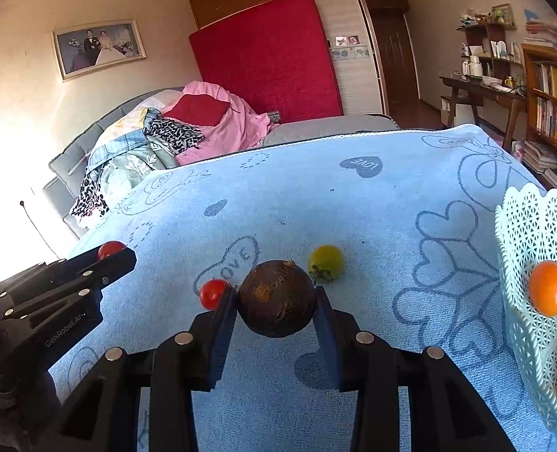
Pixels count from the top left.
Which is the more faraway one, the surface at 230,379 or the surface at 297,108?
The surface at 297,108.
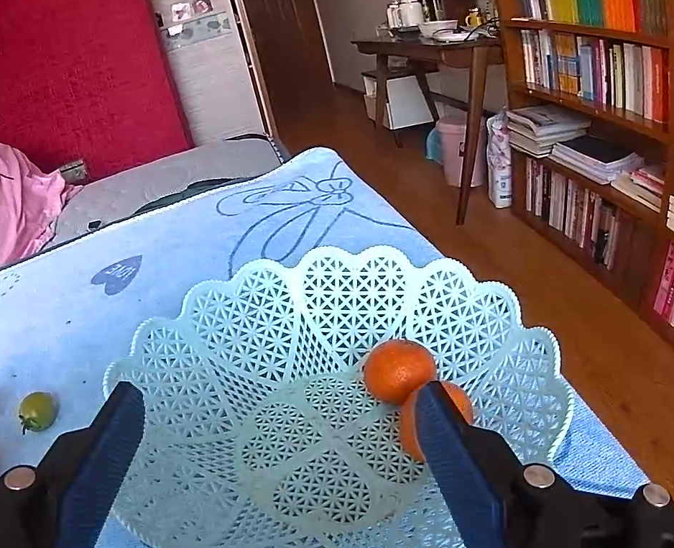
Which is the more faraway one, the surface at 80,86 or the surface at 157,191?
The surface at 80,86.
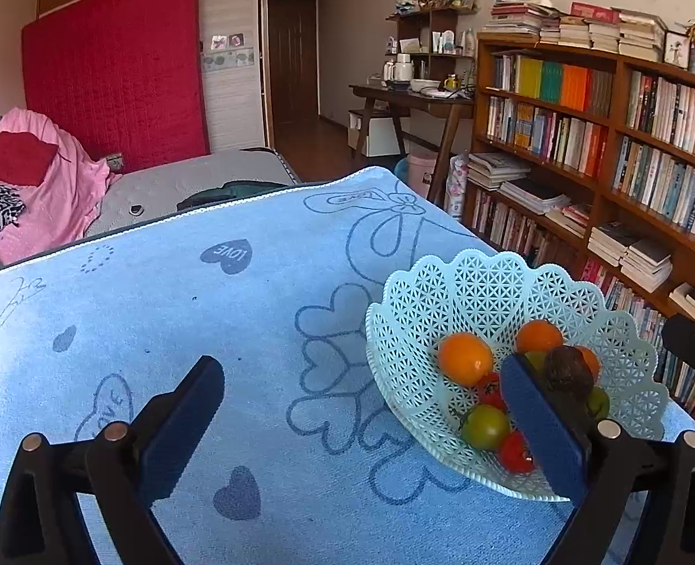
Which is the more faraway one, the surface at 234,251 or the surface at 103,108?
The surface at 103,108.
